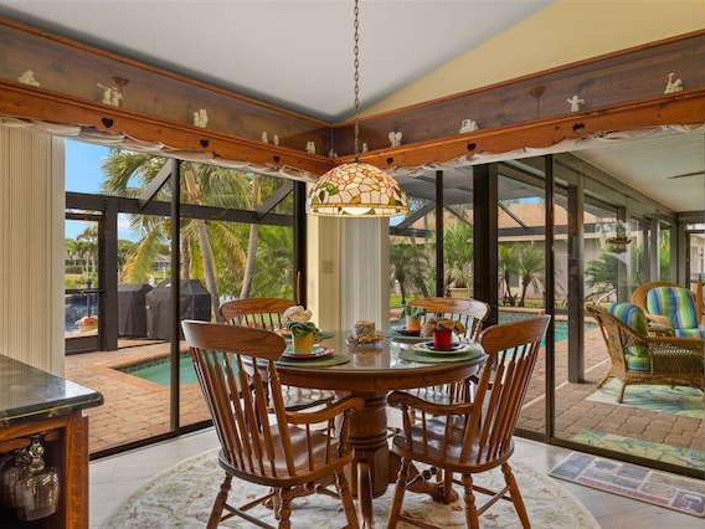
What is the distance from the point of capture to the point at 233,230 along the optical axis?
397cm

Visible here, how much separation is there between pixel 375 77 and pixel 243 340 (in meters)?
2.78

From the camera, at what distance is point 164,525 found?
2.31 m

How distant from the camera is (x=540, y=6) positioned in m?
3.27

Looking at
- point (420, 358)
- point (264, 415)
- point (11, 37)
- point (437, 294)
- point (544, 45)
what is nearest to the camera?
point (264, 415)

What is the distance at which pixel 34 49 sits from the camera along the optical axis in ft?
8.71

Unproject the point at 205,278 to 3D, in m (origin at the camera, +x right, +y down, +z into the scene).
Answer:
(-1.13, 0.11, 3.77)

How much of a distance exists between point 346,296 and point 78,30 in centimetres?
280

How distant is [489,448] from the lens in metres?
1.94

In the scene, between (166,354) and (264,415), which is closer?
(264,415)

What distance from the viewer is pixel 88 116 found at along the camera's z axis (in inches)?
110

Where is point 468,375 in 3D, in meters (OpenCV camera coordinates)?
(0.50, 0.48, 2.12)

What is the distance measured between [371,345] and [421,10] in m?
2.11

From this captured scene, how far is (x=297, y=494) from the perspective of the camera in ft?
6.37

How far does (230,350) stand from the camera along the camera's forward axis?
1.73 metres

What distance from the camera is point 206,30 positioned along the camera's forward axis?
2977mm

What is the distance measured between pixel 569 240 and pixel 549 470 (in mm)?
1492

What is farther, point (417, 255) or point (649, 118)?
point (417, 255)

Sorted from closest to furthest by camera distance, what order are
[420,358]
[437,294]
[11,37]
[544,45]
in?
[420,358] → [11,37] → [544,45] → [437,294]

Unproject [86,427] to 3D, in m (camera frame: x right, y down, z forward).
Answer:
(-0.61, 0.37, 1.12)

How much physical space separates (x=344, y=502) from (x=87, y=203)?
250 cm

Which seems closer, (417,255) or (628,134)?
(628,134)

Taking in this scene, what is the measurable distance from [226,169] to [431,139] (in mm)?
1628
